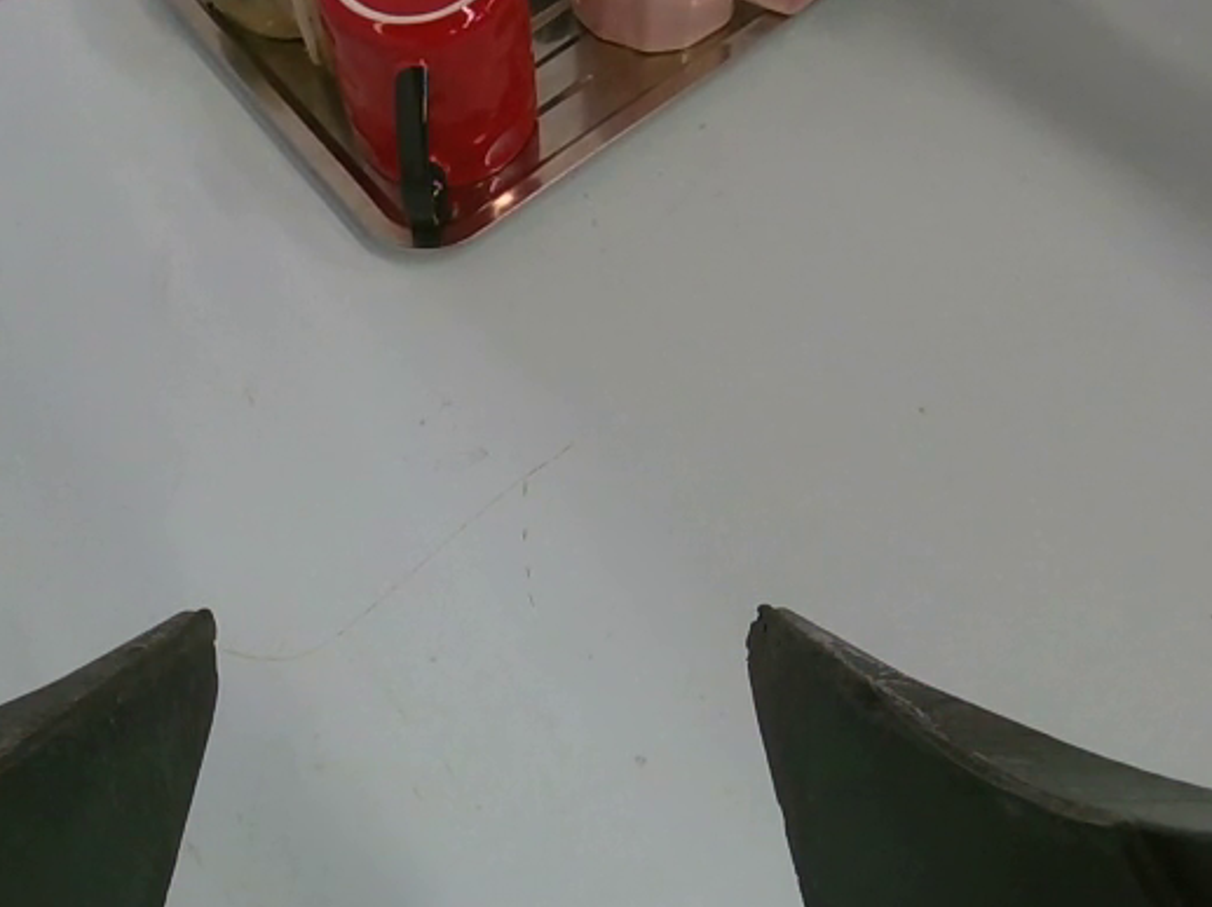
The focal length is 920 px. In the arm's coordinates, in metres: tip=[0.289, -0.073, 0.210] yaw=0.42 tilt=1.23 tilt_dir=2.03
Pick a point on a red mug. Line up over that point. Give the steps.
Red mug: at (430, 31)
Where the gripper would land: (548, 760)
Error right in the picture ≈ -0.032 m
Error up in the picture ≈ 0.259 m
Picture right, in the arm's axes = (cos(yaw), sin(yaw)) = (cos(0.42), sin(0.42)) = (0.913, 0.408)
Picture up, in the arm's axes = (-sin(yaw), cos(yaw)) = (-0.408, 0.913)
Move = error right × picture right + error up × picture up = -0.032 × (0.913, 0.408) + 0.259 × (-0.408, 0.913) = (-0.135, 0.223) m
Goal = tip + move = (0.289, -0.073) + (-0.135, 0.223) = (0.154, 0.150) m
Length of the move = √((-0.135)² + 0.223²) = 0.261 m
Already lined up (within 0.02 m)? 0.261 ≥ 0.02, so no
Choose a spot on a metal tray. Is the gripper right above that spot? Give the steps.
Metal tray: at (596, 90)
Where the gripper would land: (548, 760)
Error right in the picture ≈ 0.031 m
Error up in the picture ≈ 0.305 m
Picture right, in the arm's axes = (cos(yaw), sin(yaw)) = (cos(0.42), sin(0.42)) = (0.913, 0.408)
Picture up, in the arm's axes = (-sin(yaw), cos(yaw)) = (-0.408, 0.913)
Move = error right × picture right + error up × picture up = 0.031 × (0.913, 0.408) + 0.305 × (-0.408, 0.913) = (-0.096, 0.291) m
Goal = tip + move = (0.289, -0.073) + (-0.096, 0.291) = (0.193, 0.218) m
Length of the move = √((-0.096)² + 0.291²) = 0.306 m
Lined up (within 0.02 m)? 0.306 ≥ 0.02, so no
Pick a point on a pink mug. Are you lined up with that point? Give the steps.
Pink mug: at (655, 3)
Where the gripper would land: (548, 760)
Error right in the picture ≈ 0.059 m
Error up in the picture ≈ 0.326 m
Picture right, in the arm's axes = (cos(yaw), sin(yaw)) = (cos(0.42), sin(0.42)) = (0.913, 0.408)
Picture up, in the arm's axes = (-sin(yaw), cos(yaw)) = (-0.408, 0.913)
Move = error right × picture right + error up × picture up = 0.059 × (0.913, 0.408) + 0.326 × (-0.408, 0.913) = (-0.079, 0.322) m
Goal = tip + move = (0.289, -0.073) + (-0.079, 0.322) = (0.210, 0.249) m
Length of the move = √((-0.079)² + 0.322²) = 0.332 m
Lined up (within 0.02 m)? 0.332 ≥ 0.02, so no
